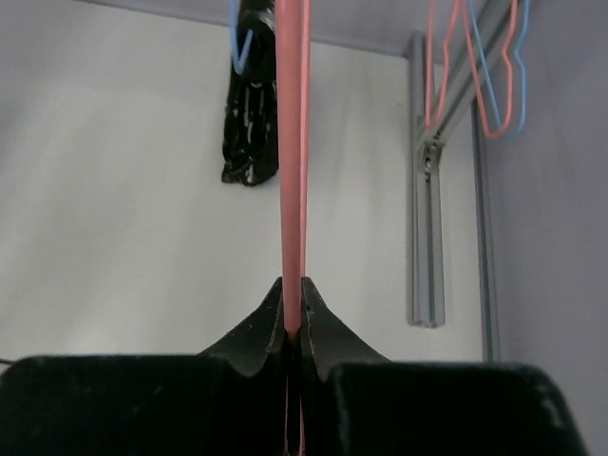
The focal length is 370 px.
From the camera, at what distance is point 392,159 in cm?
66.3

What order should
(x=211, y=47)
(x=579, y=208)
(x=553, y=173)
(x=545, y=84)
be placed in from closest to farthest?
(x=579, y=208)
(x=553, y=173)
(x=545, y=84)
(x=211, y=47)

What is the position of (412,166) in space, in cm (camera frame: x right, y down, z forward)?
(18.8, -11.2, 64.3)

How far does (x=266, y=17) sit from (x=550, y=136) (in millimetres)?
413

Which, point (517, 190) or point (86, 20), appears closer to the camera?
point (517, 190)

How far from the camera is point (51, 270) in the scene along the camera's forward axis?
1.745 feet

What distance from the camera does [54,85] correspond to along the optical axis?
678mm

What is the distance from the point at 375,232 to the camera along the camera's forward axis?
1.963 feet

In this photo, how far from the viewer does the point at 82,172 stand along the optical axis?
60.5cm

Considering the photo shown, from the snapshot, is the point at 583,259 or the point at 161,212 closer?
the point at 583,259

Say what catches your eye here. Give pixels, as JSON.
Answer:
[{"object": "pink wire", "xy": [293, 142]}]

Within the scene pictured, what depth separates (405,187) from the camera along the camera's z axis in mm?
639

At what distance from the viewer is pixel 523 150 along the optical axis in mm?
564

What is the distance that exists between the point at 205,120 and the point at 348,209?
305 millimetres

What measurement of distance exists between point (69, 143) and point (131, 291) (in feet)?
0.972

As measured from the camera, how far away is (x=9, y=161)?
0.603 metres

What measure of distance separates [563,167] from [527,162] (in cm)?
8.1

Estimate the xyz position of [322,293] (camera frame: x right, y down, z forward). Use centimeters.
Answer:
(2.7, 9.1, 54.8)
